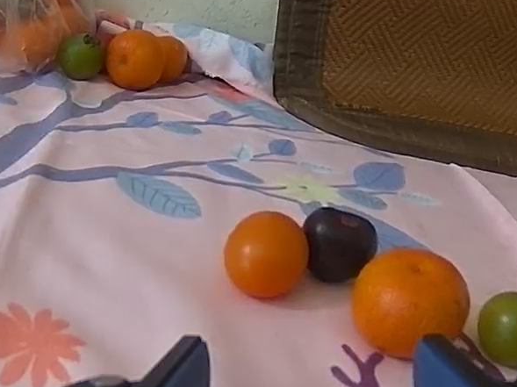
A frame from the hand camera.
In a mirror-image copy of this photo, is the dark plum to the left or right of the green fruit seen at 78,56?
Left.
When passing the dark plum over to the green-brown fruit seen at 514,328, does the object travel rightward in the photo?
Yes.
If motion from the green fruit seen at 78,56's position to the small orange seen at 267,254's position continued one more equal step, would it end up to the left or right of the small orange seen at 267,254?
Right.
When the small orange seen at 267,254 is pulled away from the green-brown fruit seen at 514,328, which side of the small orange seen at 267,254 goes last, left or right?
Right.
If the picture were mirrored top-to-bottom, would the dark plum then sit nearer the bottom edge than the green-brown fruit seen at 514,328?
Yes.
